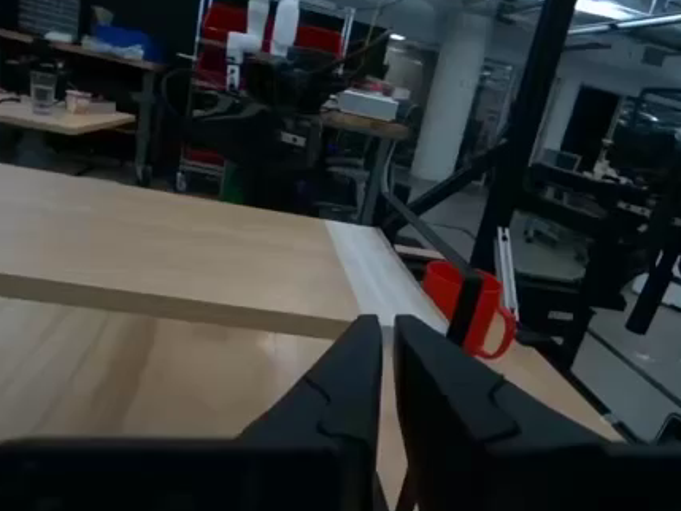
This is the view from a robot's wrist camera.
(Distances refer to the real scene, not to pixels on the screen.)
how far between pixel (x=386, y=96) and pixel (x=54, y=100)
About 1.60 m.
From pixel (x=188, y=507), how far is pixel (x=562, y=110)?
About 5.37 m.
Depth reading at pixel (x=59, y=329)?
About 0.46 m.
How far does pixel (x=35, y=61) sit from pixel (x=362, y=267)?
About 2.39 m.
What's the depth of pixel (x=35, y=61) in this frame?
About 2.18 m.
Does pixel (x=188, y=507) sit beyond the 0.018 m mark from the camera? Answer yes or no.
Yes.
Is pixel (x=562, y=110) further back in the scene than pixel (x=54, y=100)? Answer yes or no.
Yes.
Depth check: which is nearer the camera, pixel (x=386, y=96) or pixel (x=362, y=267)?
Pixel (x=362, y=267).
